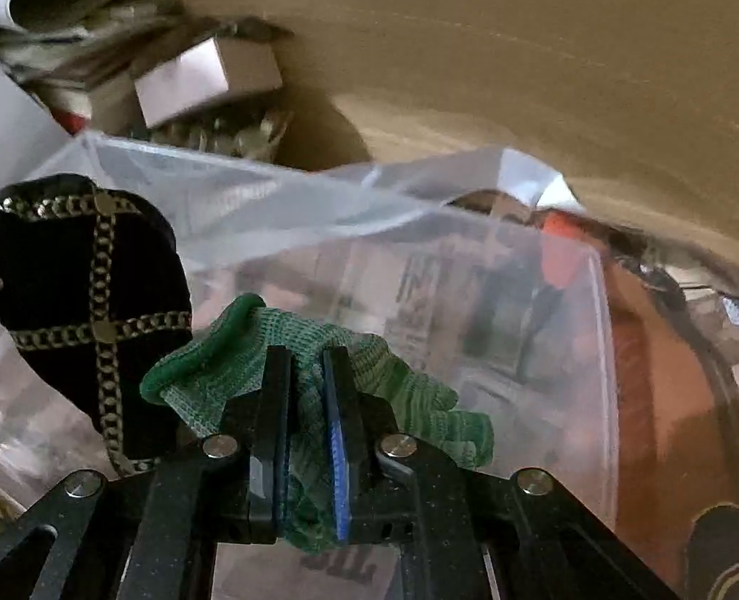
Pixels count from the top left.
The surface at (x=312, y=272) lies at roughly 9.3 inches from the camera.
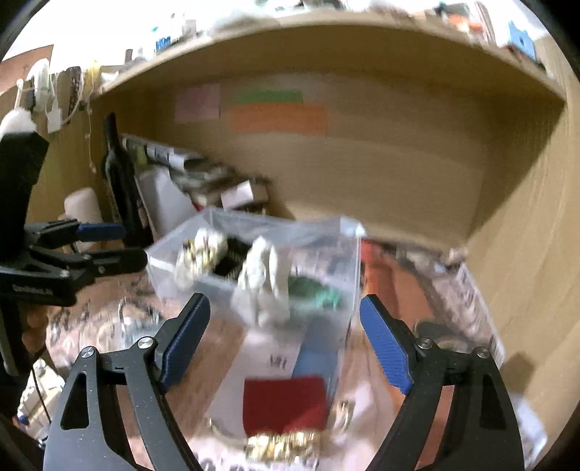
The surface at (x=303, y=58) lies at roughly 9.4 inches from the camera.
